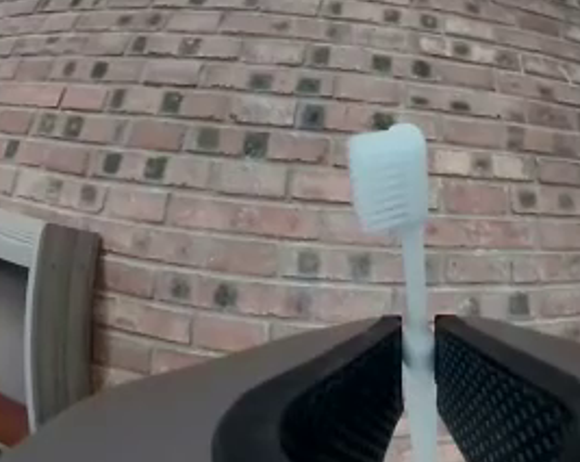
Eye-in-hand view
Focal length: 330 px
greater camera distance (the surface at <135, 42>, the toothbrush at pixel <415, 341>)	The surface at <135, 42>.
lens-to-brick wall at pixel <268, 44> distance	553 millimetres.
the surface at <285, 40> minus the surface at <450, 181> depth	73 millimetres.
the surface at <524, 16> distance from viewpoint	479 millimetres.
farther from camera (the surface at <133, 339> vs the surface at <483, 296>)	The surface at <133, 339>.
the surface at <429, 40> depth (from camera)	507 millimetres.
